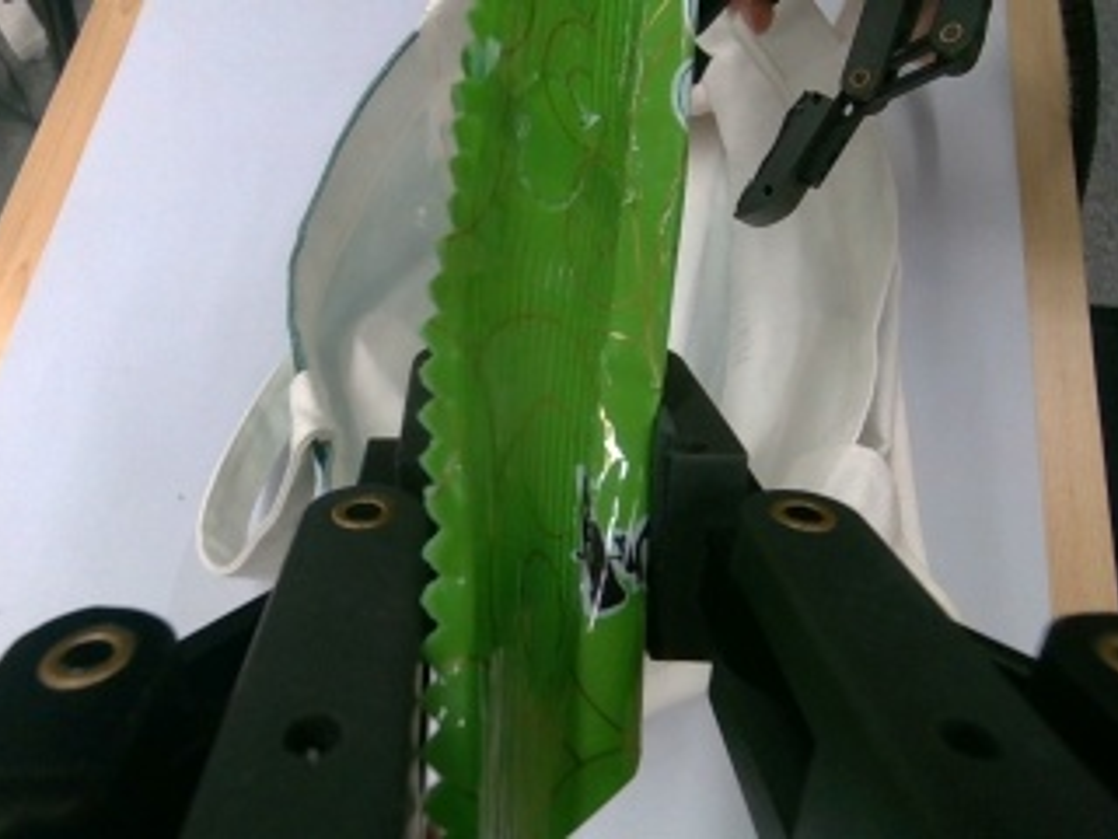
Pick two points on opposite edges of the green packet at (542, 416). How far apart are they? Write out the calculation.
Physical span ≈ 2.6 cm
Endpoints: (428, 407), (651, 425)
Apparent span = sqrt((651 - 428)^2 + (425 - 407)^2) = 224 px
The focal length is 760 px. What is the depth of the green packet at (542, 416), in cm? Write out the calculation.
Distance = focal length * physical span / apparent span = 760 * 2.6 / 224 = 8.8 cm
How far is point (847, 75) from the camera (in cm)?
20.9
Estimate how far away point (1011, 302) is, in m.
0.333
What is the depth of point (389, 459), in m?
0.095
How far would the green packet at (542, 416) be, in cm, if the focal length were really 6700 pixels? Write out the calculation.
Distance = focal length * physical span / apparent span = 6700 * 2.6 / 224 = 77.8 cm
